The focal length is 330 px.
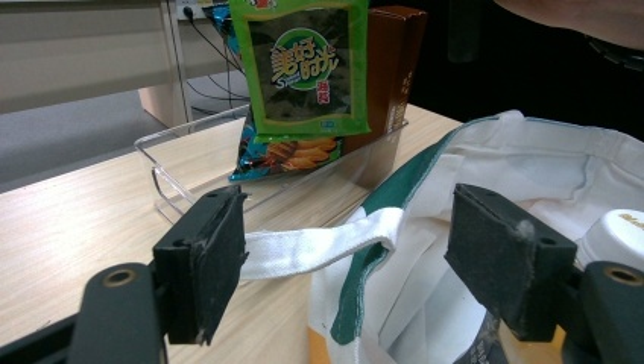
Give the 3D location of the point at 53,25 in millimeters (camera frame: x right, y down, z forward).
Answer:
(-939, -554, 1147)

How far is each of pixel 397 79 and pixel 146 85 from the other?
4.795ft

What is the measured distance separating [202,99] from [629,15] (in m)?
2.19

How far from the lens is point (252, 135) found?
0.36 m

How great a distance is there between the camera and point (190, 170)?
40.9cm

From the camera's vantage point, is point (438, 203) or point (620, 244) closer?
point (620, 244)

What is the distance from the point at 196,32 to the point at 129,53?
0.990 ft

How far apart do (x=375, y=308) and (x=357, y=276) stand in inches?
5.06

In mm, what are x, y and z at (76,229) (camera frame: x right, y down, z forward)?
(-236, 45, 315)

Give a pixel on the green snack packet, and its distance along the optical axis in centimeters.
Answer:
(309,69), 28.9 centimeters

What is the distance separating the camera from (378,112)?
347 mm

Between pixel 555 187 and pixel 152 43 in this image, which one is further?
pixel 152 43

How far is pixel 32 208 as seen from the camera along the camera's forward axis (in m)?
0.34

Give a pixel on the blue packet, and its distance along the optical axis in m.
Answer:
[293,152], 0.366 m

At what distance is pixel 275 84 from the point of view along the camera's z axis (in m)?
0.29

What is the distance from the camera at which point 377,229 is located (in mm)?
146

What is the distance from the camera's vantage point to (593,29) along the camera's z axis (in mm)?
219

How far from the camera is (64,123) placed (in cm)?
178.5

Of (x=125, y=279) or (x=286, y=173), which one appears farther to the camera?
(x=286, y=173)
